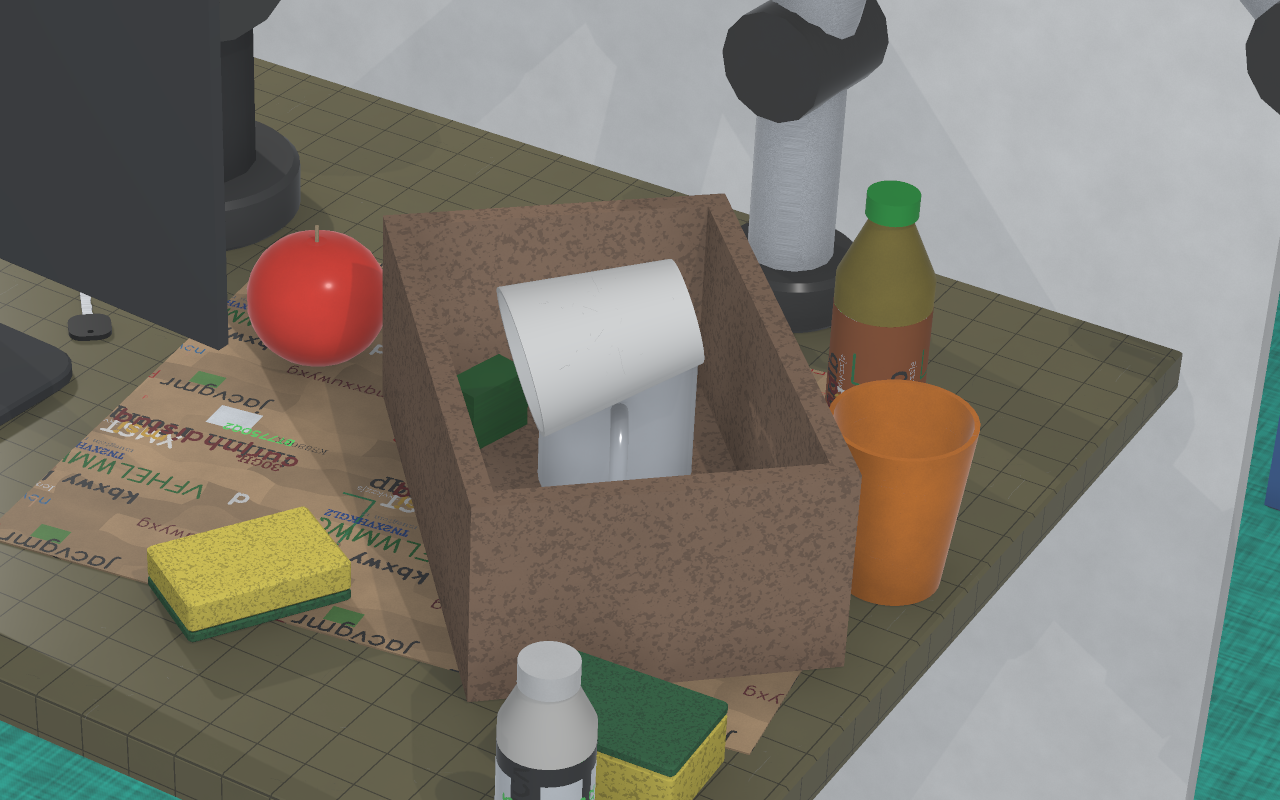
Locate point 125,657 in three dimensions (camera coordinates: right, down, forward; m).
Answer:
(-0.267, 0.134, 1.702)

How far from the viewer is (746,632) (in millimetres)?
1695

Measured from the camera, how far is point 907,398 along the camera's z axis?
5.822 ft

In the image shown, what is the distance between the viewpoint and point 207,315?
5.631 feet

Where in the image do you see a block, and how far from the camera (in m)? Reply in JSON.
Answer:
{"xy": [494, 399], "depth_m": 1.868}

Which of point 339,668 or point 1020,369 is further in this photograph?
point 1020,369

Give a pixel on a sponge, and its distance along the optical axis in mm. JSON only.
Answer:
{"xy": [248, 573], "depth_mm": 1725}

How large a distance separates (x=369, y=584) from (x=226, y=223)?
372 mm

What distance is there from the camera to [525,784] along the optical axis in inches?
60.53

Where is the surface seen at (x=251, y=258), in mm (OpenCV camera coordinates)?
(-244, -89, 2059)

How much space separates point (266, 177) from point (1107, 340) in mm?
537

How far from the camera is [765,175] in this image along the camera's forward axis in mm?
1978

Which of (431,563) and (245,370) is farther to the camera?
(245,370)

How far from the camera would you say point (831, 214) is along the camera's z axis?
1997 millimetres

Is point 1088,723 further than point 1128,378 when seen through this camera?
Yes

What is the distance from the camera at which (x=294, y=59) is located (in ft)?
8.057

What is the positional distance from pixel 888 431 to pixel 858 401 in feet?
0.093

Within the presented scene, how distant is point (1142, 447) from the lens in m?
2.217

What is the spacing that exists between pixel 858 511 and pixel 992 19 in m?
0.563
